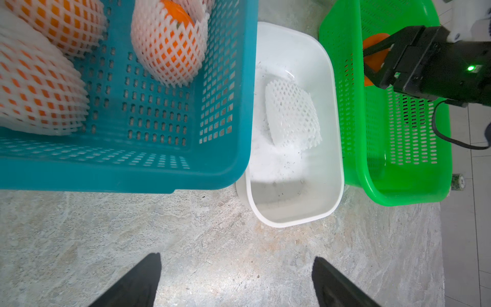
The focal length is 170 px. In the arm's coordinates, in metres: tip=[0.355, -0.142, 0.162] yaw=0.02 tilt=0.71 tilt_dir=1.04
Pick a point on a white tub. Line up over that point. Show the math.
White tub: pixel (292, 221)
Where the gripper would land: (194, 214)
Gap right in the picture ≈ 0.109 m
Gap up in the picture ≈ -0.006 m
Picture right, in the arm's axes = (cos(yaw), sin(yaw)) = (cos(0.02), sin(0.02)) = (1.000, 0.020)
Picture up, in the arm's axes = (-sin(yaw), cos(yaw)) = (-0.020, 1.000)
Move = gap right × picture right + gap up × picture up = 0.109 × (1.000, 0.020) + (-0.006) × (-0.020, 1.000) = (0.109, -0.004) m
Target = tip + move = (0.355, -0.142) + (0.109, -0.004) = (0.464, -0.146) m
Length of the move = √(0.109² + (-0.004)²) = 0.109 m
Lined up before the move (within 0.02 m)? 0.109 ≥ 0.02, so no
